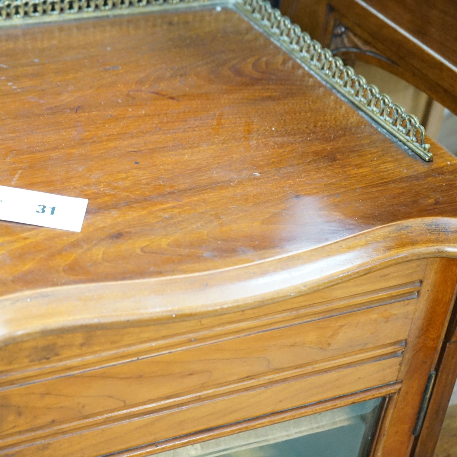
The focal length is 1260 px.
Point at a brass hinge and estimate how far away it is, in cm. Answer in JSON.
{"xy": [424, 404], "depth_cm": 92.4}
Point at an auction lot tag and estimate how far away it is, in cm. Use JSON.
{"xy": [31, 207], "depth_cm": 81.9}
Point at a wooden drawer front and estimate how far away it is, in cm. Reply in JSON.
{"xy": [176, 333], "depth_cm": 79.8}
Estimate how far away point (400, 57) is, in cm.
103.9
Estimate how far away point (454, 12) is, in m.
0.973
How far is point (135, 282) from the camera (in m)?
0.767
